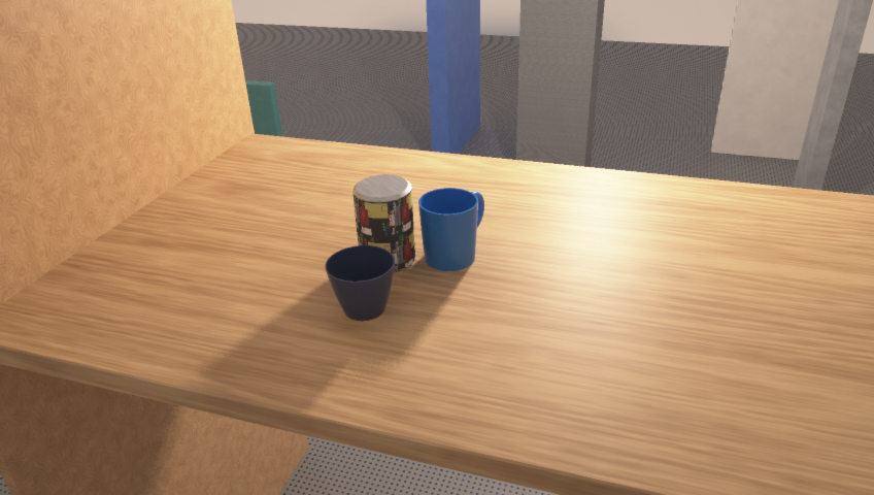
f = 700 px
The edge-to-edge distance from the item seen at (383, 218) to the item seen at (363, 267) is 0.035 metres.
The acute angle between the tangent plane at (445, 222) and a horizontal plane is 88 deg.
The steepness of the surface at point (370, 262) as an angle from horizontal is 78 deg.
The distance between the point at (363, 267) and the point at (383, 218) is 0.066 metres.
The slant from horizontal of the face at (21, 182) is 90 deg.
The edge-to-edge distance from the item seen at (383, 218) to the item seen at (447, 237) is 0.008 metres.
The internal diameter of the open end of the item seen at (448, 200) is 0.072 metres.
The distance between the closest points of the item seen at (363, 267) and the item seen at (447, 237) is 0.075 metres.
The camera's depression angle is 31 deg.
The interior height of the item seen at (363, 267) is 0.062 metres.
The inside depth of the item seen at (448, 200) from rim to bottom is 0.082 metres.
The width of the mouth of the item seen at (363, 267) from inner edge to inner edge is 0.077 metres.
